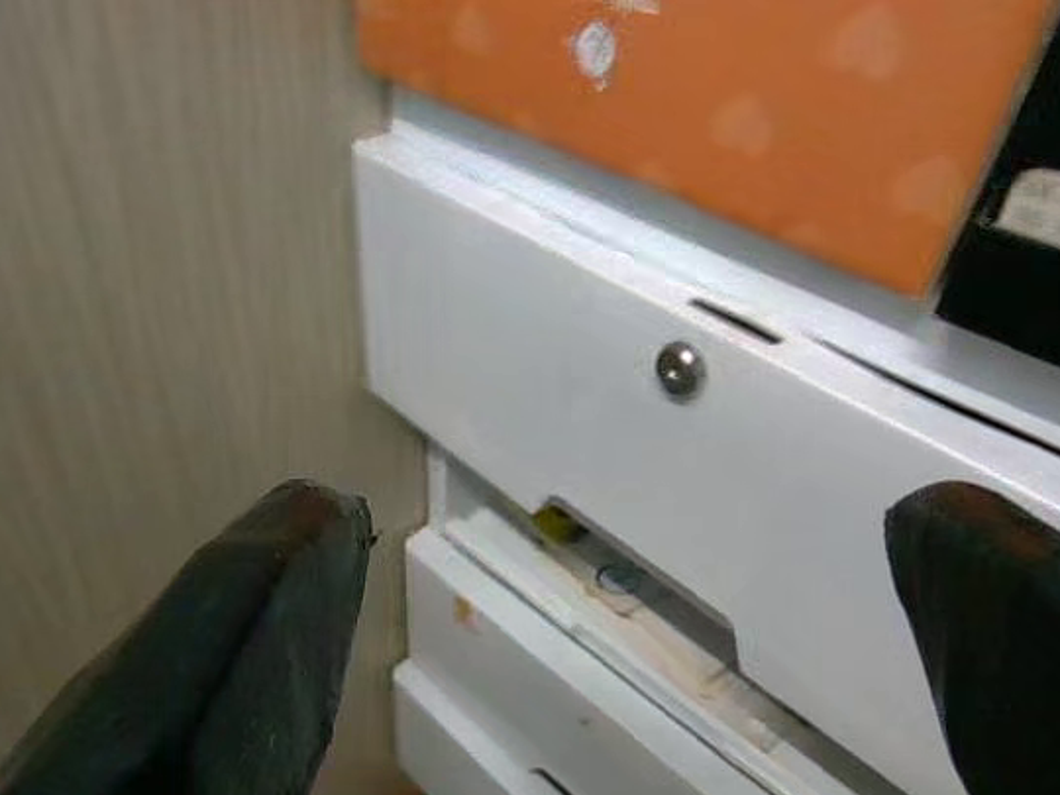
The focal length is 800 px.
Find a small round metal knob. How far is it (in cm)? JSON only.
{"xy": [680, 370], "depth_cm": 27.8}
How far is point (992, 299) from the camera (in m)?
0.21
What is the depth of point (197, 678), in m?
0.06
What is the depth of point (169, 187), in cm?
30.3
